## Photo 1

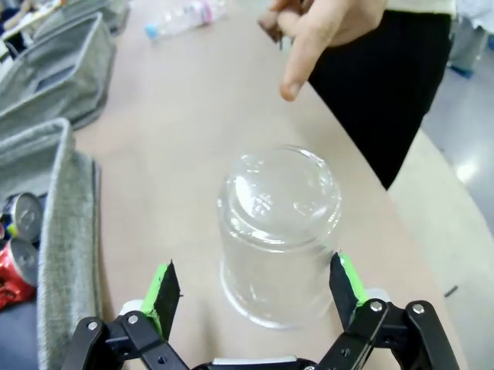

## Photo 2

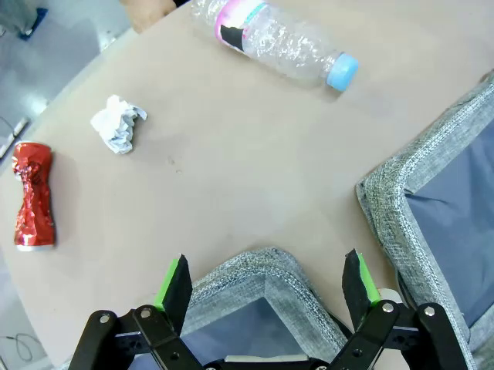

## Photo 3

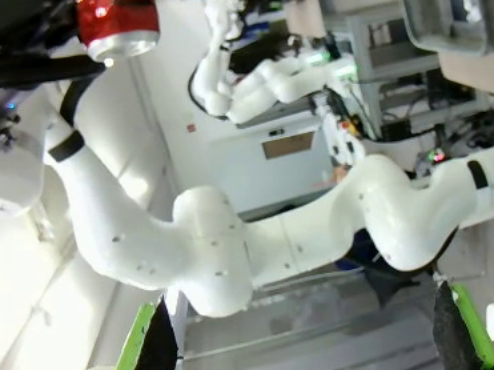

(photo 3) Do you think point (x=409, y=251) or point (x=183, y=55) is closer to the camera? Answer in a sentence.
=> Out of point (x=409, y=251) and point (x=183, y=55), closest to the camera is point (x=409, y=251).
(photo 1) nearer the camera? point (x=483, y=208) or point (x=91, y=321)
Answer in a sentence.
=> Of the two, point (x=483, y=208) and point (x=91, y=321), the one nearest the camera is point (x=91, y=321).
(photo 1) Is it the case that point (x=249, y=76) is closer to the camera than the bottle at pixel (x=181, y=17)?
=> yes
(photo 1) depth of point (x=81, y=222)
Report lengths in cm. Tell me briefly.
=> Point (x=81, y=222) sits 21.5cm from the camera.
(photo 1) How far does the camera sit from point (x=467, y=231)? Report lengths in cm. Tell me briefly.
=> The camera sees point (x=467, y=231) at a depth of 109.9cm.
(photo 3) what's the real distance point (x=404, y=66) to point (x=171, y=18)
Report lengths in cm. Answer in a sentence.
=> The direct distance between point (x=404, y=66) and point (x=171, y=18) works out to 416.6cm.
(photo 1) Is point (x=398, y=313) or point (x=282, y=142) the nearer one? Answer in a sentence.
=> From the camera's viewpoint, the closer of point (x=398, y=313) and point (x=282, y=142) is point (x=398, y=313).
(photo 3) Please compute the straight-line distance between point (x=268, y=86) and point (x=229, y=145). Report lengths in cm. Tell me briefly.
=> A string stretched from point (x=268, y=86) to point (x=229, y=145) would measure 366.4cm.
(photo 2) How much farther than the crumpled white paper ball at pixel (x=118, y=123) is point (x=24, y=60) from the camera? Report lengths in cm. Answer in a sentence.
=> How much farther point (x=24, y=60) is than the crumpled white paper ball at pixel (x=118, y=123) from the camera: 112.4cm.
